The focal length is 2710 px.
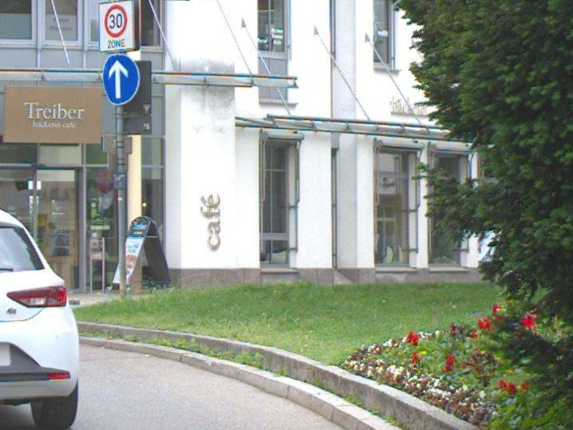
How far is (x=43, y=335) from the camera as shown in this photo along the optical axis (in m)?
16.1

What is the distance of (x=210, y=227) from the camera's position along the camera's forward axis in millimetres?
49846

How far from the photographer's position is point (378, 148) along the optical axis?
54402 millimetres

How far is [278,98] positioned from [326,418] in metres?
33.6

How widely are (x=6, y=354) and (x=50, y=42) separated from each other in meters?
33.3

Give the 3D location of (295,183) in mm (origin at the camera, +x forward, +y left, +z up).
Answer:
(52030, -161, 592)

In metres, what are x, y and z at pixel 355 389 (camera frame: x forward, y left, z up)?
(18.49, -0.47, -1.18)

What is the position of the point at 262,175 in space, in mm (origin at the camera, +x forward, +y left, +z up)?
(50926, 450, 748)

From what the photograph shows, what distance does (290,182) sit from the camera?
169 feet

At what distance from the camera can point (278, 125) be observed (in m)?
51.1

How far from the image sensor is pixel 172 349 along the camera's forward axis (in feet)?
78.9

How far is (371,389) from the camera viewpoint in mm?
17855

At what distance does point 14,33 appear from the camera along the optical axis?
48636 millimetres

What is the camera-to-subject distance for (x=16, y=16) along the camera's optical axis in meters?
48.7
